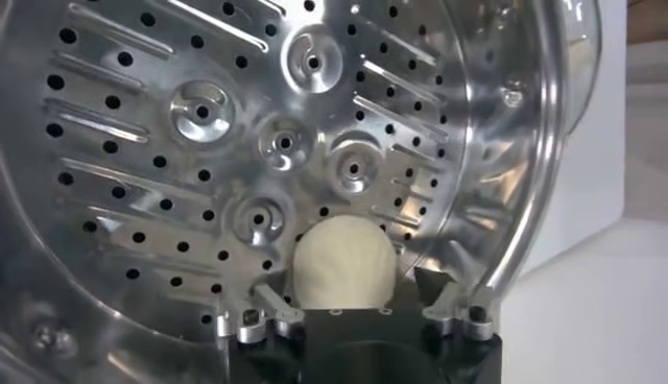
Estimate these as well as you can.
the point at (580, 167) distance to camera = 533 mm
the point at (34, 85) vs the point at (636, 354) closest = The point at (34, 85)
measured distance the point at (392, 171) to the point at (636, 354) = 412 mm
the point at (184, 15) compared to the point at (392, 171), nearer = The point at (184, 15)
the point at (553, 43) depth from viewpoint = 185 mm
